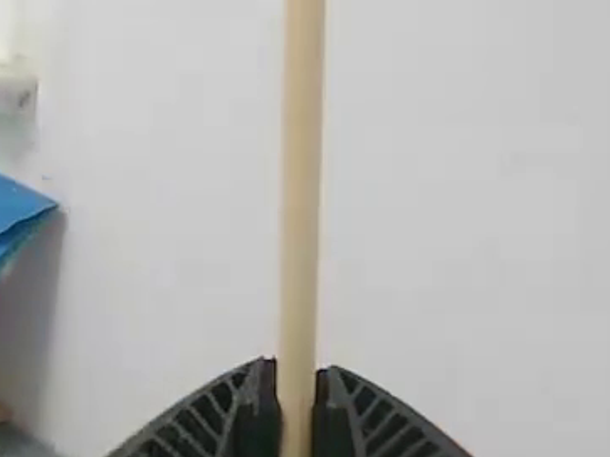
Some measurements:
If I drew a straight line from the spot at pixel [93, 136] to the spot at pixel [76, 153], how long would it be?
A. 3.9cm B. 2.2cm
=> B
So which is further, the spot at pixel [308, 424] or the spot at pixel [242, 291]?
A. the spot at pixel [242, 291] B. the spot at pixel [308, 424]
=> A
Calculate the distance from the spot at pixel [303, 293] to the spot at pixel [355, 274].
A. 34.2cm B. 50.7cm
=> A
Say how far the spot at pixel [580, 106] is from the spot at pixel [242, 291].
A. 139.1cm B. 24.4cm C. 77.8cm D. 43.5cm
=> B
